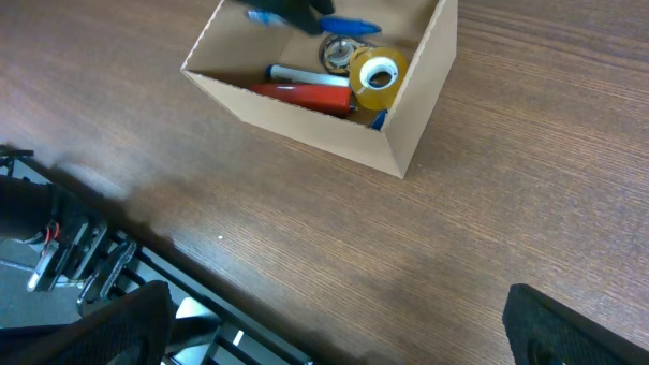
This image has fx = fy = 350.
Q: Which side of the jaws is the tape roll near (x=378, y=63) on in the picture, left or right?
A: right
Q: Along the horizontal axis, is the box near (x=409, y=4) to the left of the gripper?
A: no
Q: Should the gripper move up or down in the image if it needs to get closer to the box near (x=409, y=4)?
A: up
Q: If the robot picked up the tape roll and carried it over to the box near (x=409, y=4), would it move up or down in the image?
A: up
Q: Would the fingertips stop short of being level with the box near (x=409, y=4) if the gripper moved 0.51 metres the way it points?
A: no
